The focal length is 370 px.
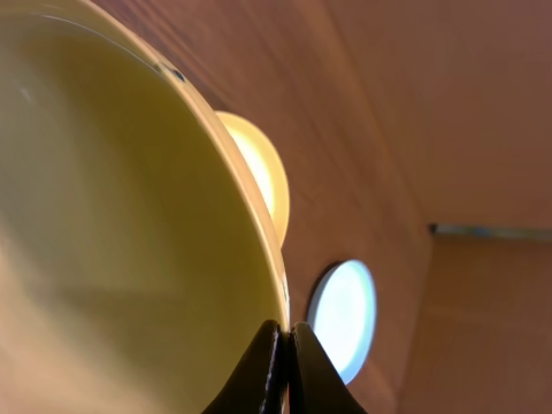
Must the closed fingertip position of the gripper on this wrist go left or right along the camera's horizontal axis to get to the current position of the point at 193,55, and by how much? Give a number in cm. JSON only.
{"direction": "left", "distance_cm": 8.3}

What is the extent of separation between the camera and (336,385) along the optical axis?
62mm

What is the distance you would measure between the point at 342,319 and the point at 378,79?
39.3 cm

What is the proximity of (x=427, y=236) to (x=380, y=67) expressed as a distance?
46.3 centimetres

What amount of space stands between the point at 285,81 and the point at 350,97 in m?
0.170

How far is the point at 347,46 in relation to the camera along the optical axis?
592 mm

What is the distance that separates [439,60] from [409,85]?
0.205 feet

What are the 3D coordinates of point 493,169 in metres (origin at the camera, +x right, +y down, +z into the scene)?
(0.395, -0.068, 0.664)

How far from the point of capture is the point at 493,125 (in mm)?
593

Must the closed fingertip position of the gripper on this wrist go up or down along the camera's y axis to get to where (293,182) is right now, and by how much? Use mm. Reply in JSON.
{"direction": "up", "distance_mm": 67}

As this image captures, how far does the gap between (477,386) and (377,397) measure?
199mm

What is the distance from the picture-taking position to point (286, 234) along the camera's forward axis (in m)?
0.479

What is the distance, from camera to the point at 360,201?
63.4 cm

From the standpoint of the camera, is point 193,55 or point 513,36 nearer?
point 193,55

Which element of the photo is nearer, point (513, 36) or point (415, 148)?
point (513, 36)

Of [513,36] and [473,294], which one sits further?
[473,294]

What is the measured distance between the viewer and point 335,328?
1.849ft

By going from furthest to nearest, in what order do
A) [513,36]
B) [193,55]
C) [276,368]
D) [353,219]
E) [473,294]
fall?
[473,294] > [353,219] > [513,36] > [193,55] > [276,368]

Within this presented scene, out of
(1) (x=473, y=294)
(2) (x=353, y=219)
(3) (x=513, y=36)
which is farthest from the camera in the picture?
(1) (x=473, y=294)

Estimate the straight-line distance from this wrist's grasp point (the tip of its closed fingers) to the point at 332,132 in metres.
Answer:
0.501

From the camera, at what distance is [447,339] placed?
2.512 ft

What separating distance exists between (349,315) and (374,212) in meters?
0.192

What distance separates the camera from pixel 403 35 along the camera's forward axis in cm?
54.0

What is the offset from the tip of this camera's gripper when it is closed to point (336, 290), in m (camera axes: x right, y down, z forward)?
(0.090, 0.093, 0.472)

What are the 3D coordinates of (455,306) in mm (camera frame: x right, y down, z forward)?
(386, 213, 788)

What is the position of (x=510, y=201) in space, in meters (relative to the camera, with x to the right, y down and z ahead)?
(0.455, -0.010, 0.710)

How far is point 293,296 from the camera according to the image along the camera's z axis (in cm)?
48.8
